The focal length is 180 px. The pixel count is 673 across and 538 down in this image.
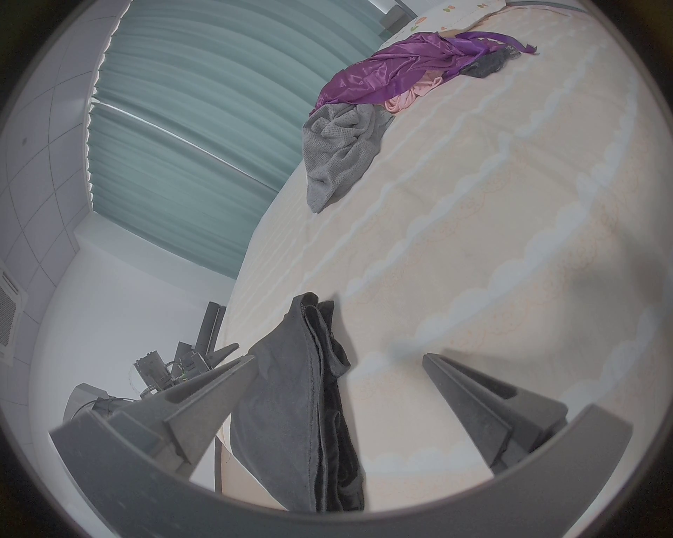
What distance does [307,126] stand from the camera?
0.27 m

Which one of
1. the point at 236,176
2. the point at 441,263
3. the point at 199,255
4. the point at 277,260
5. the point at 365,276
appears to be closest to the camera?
the point at 441,263

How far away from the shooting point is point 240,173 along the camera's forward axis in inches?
55.29

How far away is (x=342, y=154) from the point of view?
0.26 m

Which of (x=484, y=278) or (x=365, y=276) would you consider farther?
(x=365, y=276)

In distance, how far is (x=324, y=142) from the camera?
0.866 ft

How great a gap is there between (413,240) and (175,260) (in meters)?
2.95

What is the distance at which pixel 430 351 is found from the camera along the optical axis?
10.2 centimetres

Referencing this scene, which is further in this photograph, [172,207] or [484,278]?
[172,207]

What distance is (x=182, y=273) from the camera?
2.01 m

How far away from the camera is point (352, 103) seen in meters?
0.26

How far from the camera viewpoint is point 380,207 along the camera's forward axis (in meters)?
0.20

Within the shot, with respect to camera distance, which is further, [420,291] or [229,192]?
[229,192]

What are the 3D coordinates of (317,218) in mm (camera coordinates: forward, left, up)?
(346, 35, 99)

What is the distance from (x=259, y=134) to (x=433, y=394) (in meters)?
1.71

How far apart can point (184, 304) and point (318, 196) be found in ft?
8.71

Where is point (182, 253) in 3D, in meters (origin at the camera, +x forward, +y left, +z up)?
(2.038, 2.109, 0.223)

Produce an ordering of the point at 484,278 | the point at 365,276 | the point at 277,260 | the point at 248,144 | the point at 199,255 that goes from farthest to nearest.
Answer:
the point at 199,255
the point at 248,144
the point at 277,260
the point at 365,276
the point at 484,278

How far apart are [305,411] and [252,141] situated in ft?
5.59

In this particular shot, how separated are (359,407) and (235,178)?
6.129 ft

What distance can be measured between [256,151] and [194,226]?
1.20 metres

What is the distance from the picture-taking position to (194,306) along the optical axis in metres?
2.07

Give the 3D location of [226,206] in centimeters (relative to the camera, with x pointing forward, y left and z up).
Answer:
(163.8, 112.7, 64.4)
